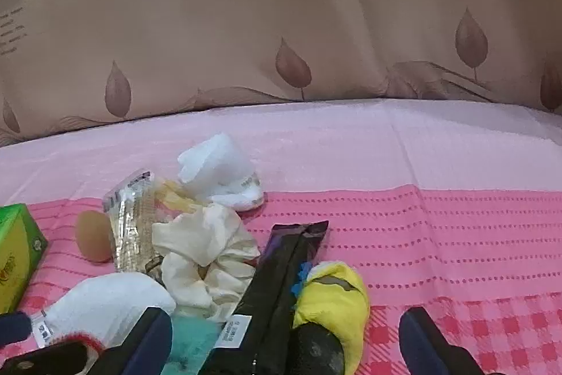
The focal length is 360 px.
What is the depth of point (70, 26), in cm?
41.8
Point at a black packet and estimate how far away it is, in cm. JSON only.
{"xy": [246, 360], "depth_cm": 17.4}
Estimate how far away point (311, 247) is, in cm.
25.4
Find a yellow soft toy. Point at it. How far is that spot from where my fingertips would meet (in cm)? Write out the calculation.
Where the fingertips would meet: pixel (290, 315), depth: about 12.9 cm
Yellow soft toy: pixel (332, 308), depth: about 19.6 cm
Ahead = object depth - fingertip depth = 19.6 - 12.9 = 6.7 cm
Right of the fingertips: about 2.4 cm
Down from the fingertips: about 1.5 cm
Total distance = sqrt(ahead^2 + right^2 + down^2) = sqrt(6.7^2 + 2.4^2 + 1.5^2) = 7.3 cm
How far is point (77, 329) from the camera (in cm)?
17.3
